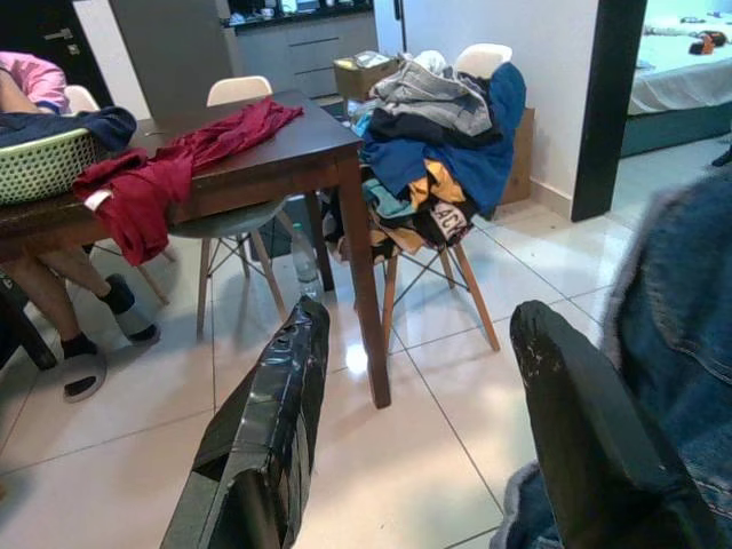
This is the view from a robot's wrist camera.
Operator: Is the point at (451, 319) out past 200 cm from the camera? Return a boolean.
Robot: False
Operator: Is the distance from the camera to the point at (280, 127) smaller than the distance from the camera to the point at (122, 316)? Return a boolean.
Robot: True
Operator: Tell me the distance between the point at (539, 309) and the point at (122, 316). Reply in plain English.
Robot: Just about 150.8 cm.
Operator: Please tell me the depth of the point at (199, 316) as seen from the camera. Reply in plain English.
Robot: It's roughly 143.8 cm from the lens.
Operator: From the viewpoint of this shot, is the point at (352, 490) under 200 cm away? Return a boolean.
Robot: True
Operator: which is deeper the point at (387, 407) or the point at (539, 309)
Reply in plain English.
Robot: The more distant is the point at (387, 407).
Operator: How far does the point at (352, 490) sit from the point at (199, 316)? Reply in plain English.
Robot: roughly 74.5 cm
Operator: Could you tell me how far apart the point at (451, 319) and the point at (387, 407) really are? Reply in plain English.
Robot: The distance is about 36.0 cm.
